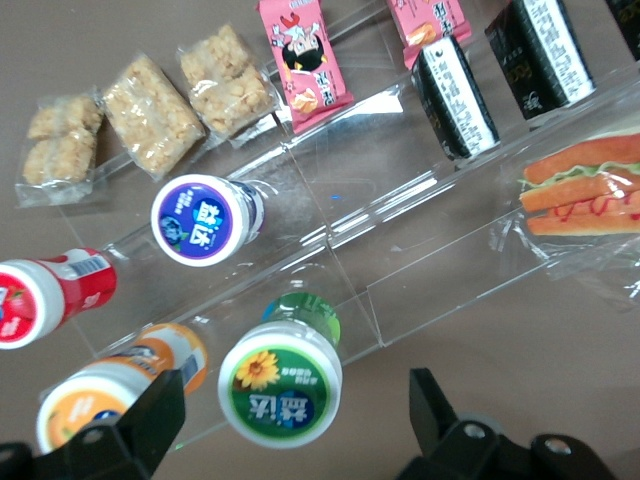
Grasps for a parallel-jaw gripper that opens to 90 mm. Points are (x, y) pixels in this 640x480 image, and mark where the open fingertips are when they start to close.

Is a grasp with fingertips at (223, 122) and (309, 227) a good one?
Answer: No

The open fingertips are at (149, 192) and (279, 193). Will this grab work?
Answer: Yes

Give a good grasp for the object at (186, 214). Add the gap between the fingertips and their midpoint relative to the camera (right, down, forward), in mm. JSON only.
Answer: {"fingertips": [[203, 159], [224, 274]], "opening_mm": 77, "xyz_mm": [-72, -15, 253]}

